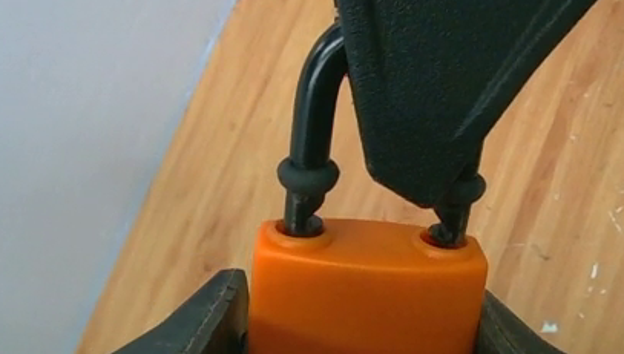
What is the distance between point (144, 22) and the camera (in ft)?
2.290

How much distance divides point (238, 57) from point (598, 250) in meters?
0.447

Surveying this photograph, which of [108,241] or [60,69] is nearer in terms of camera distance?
[60,69]

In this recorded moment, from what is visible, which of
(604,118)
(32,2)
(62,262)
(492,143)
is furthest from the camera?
(62,262)

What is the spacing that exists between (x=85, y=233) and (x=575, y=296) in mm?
507

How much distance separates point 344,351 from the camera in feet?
0.378

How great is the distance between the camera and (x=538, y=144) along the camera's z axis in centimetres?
41.8

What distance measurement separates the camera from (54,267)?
26.91 inches

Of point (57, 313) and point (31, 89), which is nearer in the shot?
point (31, 89)

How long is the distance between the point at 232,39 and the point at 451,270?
0.641 metres

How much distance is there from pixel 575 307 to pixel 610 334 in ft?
0.084

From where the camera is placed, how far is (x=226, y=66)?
0.713m

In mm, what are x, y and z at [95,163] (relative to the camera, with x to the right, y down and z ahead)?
(-216, -13, 691)

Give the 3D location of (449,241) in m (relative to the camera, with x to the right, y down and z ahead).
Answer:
(0.024, 0.011, 0.114)

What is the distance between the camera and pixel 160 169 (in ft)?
2.380

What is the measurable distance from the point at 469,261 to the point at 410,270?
1.1 cm

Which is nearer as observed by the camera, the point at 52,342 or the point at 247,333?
the point at 247,333

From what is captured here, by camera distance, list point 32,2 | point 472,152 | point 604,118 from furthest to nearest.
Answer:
1. point 32,2
2. point 604,118
3. point 472,152

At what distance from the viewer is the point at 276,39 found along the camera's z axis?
0.668 metres

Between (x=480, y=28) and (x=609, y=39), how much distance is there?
365 mm

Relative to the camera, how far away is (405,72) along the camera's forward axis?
9.7 cm

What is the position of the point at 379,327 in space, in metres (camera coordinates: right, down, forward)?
(0.012, 0.026, 0.114)

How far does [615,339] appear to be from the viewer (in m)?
0.339
